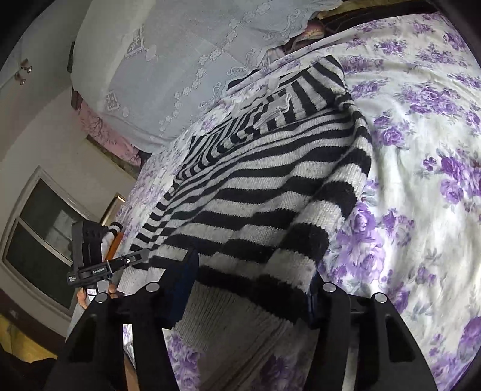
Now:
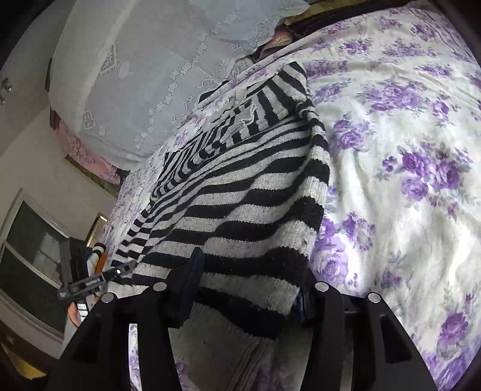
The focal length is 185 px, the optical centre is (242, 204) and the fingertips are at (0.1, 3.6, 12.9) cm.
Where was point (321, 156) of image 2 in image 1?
[365, 147]
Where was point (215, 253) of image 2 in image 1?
[252, 240]
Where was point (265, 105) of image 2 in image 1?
[300, 95]
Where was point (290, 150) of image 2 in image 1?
[331, 140]
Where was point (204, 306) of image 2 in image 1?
[229, 293]
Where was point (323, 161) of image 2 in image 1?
[367, 152]
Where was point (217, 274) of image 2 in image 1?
[253, 260]
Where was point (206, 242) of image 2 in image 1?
[241, 227]
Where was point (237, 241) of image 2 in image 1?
[277, 229]
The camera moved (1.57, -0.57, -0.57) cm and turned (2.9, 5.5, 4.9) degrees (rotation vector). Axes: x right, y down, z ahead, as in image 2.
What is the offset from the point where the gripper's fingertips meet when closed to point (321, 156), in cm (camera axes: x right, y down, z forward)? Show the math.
In image 1: (365, 147)
Lens distortion: too large to triangulate
Estimated depth ~ 11.2 cm
Right of the camera ~ 5.2 cm
Down from the camera ~ -3.2 cm
From the fingertips = (right, down, depth) - fingertips = (5.2, -3.2, 11.2) - (0.1, 3.6, 12.9) = (5.1, -6.8, -1.7) cm
Would closing now pinch that exact spot? no
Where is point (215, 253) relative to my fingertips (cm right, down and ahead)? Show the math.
In image 1: (252, 240)
Lens distortion: small
With the camera's turn undone = (252, 240) rotated by (-2.9, -5.5, -4.9) degrees = (238, 250)
Parallax in x = 238 - 215 = 23 px
Pixels from centre = 238 - 242 = -4 px
Depth = (focal length * move right - pixels from centre * move ahead) / parallax = (185 * 1.57 - (-4) * (-0.57)) / 23 = (290.45 - 2.28) / 23 = 288.17 / 23 = 12.5 cm
Right of the camera = (x - centre x) * depth / focal length = (215 - 242) * 12.5 / 185 = -1.8 cm
Down from the camera = (y - centre y) * depth / focal length = (253 - 204) * 12.5 / 185 = 3.3 cm
From the fingertips = (right, down, depth) - fingertips = (-1.8, 3.3, 12.5) - (0.1, 3.6, 12.9) = (-1.9, -0.3, -0.4) cm
Would closing now pinch that exact spot? yes
